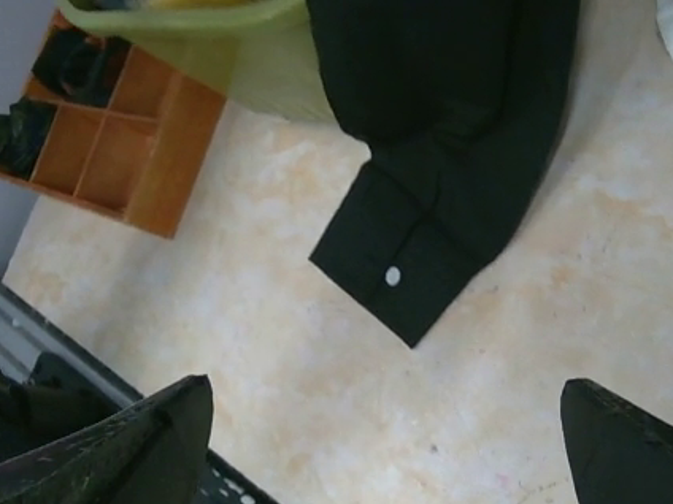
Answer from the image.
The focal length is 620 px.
Based on this photo, what's the distance between the spot at (x=227, y=116) and the spot at (x=280, y=390) in m? Return JSON.
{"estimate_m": 0.252}
Let me know the depth of the spot at (x=305, y=57). [m] Return JSON.
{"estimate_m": 0.330}
Give me the range from the camera to the spot at (x=227, y=116). [m] Return JSON.
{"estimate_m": 0.562}
How far is it from the spot at (x=261, y=485) over to the spot at (x=305, y=57) in m? Return JSON.
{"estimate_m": 0.282}
